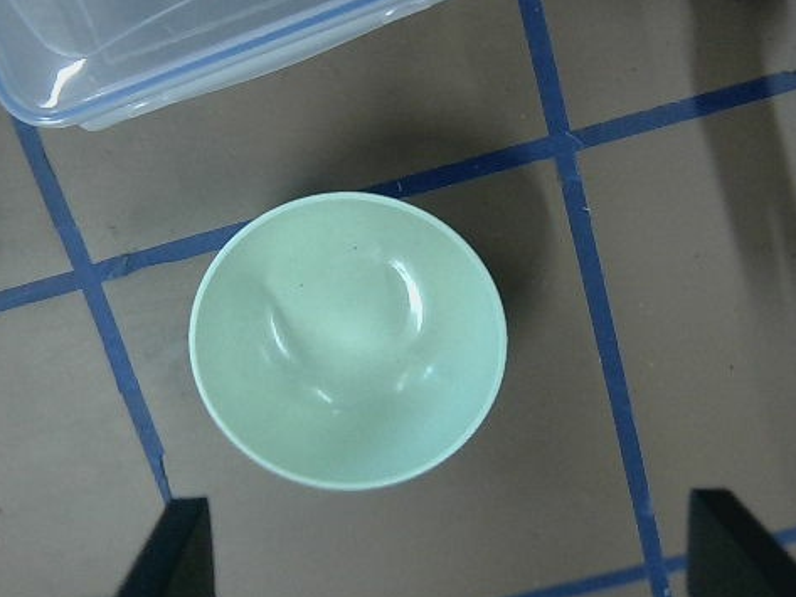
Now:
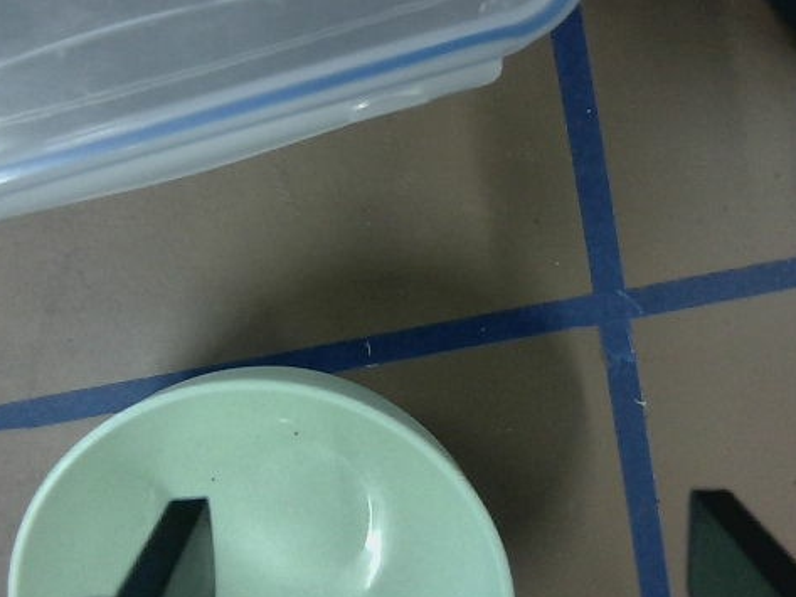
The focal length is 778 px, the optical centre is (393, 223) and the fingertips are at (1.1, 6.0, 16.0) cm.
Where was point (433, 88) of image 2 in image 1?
out of view
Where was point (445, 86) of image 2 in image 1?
out of view
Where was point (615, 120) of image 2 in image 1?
[554, 14]
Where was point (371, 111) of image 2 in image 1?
[395, 15]
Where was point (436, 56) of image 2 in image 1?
out of view
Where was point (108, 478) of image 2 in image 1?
[239, 279]
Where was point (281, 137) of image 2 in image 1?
[341, 37]
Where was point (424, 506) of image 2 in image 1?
[445, 282]
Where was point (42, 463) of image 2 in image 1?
[184, 284]
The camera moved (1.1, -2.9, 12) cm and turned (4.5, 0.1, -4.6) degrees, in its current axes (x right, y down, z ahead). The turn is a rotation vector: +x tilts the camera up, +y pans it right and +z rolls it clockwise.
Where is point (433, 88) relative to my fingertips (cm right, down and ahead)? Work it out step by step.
In image 1: out of view, so can't triangulate
Estimated depth ≈ 17.0 cm
Right of the camera = (x - centre x) * depth / focal length = (433 - 393) * 17.0 / 778 = 0.9 cm
Down from the camera = (y - centre y) * depth / focal length = (88 - 223) * 17.0 / 778 = -2.9 cm
From the fingertips = (right, down, depth) - fingertips = (0.9, -2.9, 17.0) - (1.1, 6.0, 16.0) = (-0.2, -8.9, 1.0) cm
Between the fingers? no
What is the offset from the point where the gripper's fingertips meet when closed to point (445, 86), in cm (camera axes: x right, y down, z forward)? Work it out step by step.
In image 1: out of view, so can't triangulate
Estimated depth ≈ 17.1 cm
Right of the camera = (x - centre x) * depth / focal length = (445 - 393) * 17.1 / 778 = 1.1 cm
Down from the camera = (y - centre y) * depth / focal length = (86 - 223) * 17.1 / 778 = -3.0 cm
From the fingertips = (right, down, depth) - fingertips = (1.1, -3.0, 17.1) - (1.1, 6.0, 16.0) = (0.0, -9.0, 1.1) cm
Between the fingers? no
